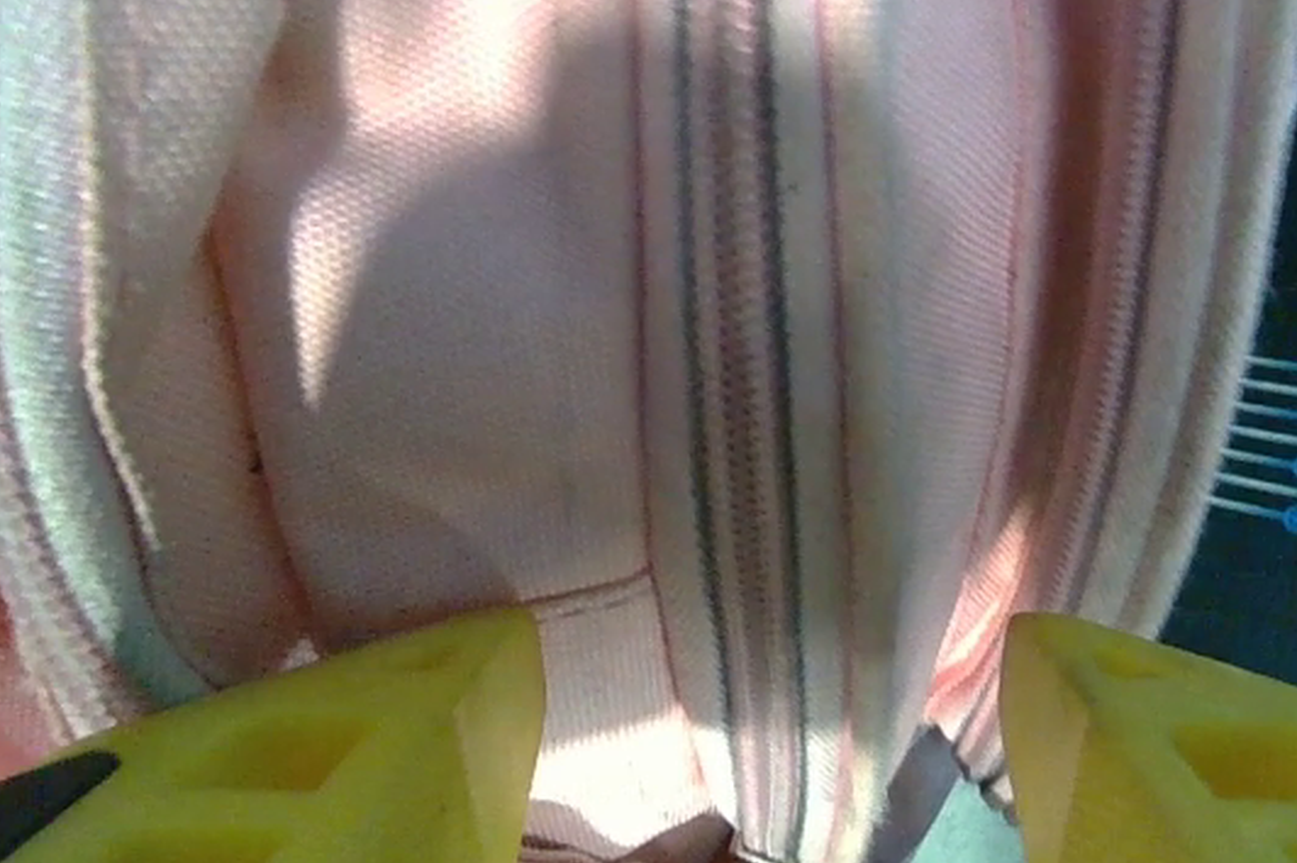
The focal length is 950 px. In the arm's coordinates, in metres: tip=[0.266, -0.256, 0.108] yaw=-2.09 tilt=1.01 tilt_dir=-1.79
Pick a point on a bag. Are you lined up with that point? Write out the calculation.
Bag: at (464, 223)
Spot straight below the gripper: (720, 645)
Gap right in the image ≈ -0.019 m
Gap up in the image ≈ 0.044 m
Image right, in the arm's axes = (cos(yaw), sin(yaw)) = (cos(-2.09), sin(-2.09)) = (-0.496, -0.868)
Image up, in the arm's axes = (-sin(yaw), cos(yaw)) = (0.868, -0.496)
Move = gap right · image right + gap up · image up = -0.019 · (-0.496, -0.868) + 0.044 · (0.868, -0.496) = (0.048, -0.005) m
Goal = tip + move = (0.266, -0.256) + (0.048, -0.005) = (0.314, -0.261) m
Distance to move = √(0.048² + (-0.005)²) = 0.048 m
Lined up (within 0.02 m)? 0.048 ≥ 0.02, so no
